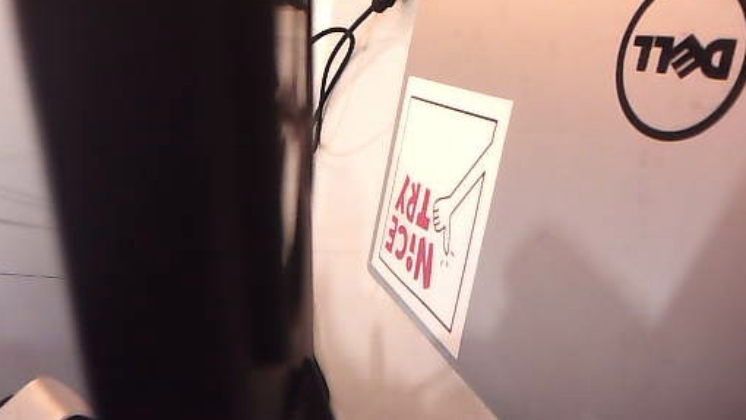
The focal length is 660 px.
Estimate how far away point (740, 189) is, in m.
0.13
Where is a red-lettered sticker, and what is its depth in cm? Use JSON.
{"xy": [439, 212], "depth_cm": 25.6}
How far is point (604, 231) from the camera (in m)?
0.17
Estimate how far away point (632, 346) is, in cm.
15.6
